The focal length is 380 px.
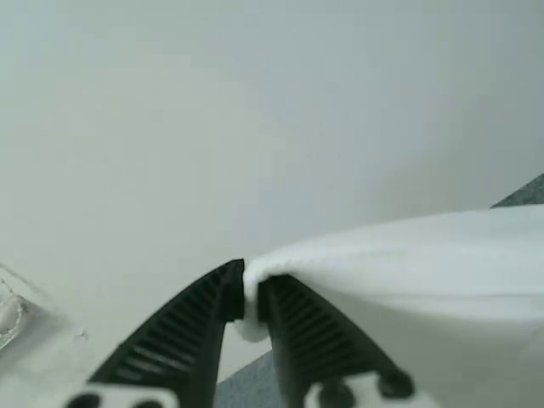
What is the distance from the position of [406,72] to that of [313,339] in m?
0.348

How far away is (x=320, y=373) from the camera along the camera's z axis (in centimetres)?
8.3

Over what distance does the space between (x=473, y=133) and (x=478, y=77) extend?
56mm

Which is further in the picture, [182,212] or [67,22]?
[182,212]

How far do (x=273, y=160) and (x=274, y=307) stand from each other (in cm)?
30.5

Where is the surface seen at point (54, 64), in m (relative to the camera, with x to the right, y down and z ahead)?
(-0.200, -0.130, 0.356)

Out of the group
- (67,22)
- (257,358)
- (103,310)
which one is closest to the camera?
(67,22)

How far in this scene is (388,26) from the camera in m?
0.360

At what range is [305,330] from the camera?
0.098 m

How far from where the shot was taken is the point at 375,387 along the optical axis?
0.248ft

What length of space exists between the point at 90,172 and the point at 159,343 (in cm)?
35.7

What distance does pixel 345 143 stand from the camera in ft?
1.322

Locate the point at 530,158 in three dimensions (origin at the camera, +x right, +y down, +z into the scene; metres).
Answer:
(0.283, -0.050, 0.417)

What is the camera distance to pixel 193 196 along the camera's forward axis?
41.9 centimetres

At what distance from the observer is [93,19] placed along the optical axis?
343mm

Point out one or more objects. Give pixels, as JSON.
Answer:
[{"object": "white shirt", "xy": [408, 263]}]

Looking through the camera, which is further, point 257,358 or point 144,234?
point 257,358

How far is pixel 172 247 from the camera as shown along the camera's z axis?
0.444m
